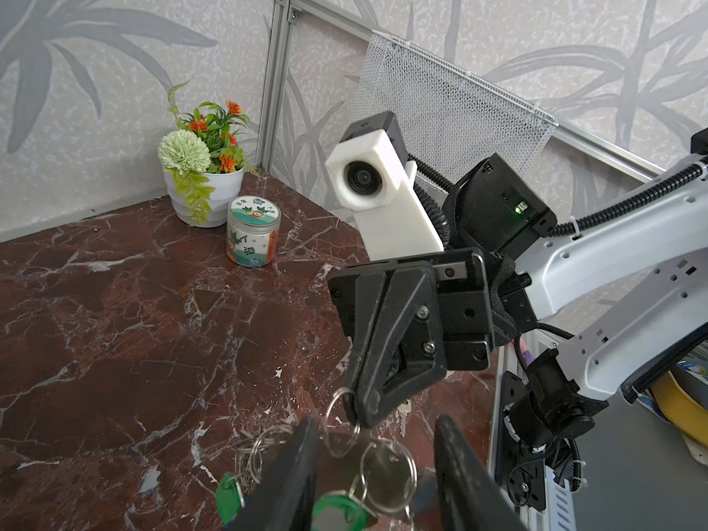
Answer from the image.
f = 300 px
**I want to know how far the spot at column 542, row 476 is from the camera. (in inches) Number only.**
16.3

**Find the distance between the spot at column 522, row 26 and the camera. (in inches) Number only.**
19.8

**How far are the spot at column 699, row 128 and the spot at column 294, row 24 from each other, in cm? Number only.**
79.4

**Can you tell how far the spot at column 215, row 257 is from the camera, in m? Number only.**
0.536

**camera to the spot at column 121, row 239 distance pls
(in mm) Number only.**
503

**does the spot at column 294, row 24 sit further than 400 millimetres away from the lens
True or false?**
true

